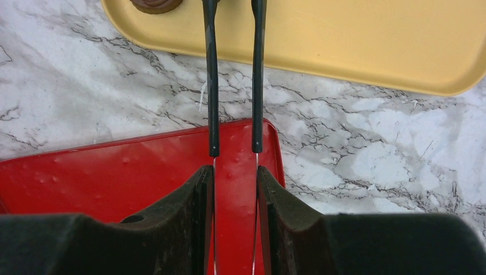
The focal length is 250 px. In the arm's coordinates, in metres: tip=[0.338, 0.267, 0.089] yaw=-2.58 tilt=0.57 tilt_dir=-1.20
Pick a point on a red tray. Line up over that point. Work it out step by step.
Red tray: at (104, 180)
Going straight down, the gripper lands at: (229, 135)
Gap right in the image ≈ -0.111 m
Gap up in the image ≈ -0.035 m
Image right, in the arm's axes = (cos(yaw), sin(yaw)) = (cos(-2.58), sin(-2.58)) = (-0.846, -0.533)
Image up, in the arm's axes = (-sin(yaw), cos(yaw)) = (0.533, -0.846)
Move = gap right × image right + gap up × image up = -0.111 × (-0.846, -0.533) + (-0.035) × (0.533, -0.846) = (0.075, 0.089) m
New position = tip + move = (0.338, 0.267) + (0.075, 0.089) = (0.413, 0.356) m
Distance to move = √(0.075² + 0.089²) = 0.116 m
Already lined up (within 0.02 m)? 0.116 ≥ 0.02, so no
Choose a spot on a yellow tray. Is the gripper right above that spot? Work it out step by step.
Yellow tray: at (400, 44)
Going straight down, the gripper lands at: (229, 135)
Gap right in the image ≈ 0.144 m
Gap up in the image ≈ 0.073 m
Image right, in the arm's axes = (cos(yaw), sin(yaw)) = (cos(-2.58), sin(-2.58)) = (-0.846, -0.533)
Image up, in the arm's axes = (-sin(yaw), cos(yaw)) = (0.533, -0.846)
Move = gap right × image right + gap up × image up = 0.144 × (-0.846, -0.533) + 0.073 × (0.533, -0.846) = (-0.083, -0.139) m
New position = tip + move = (0.338, 0.267) + (-0.083, -0.139) = (0.255, 0.128) m
Distance to move = √((-0.083)² + (-0.139)²) = 0.162 m
Lined up (within 0.02 m)? 0.162 ≥ 0.02, so no
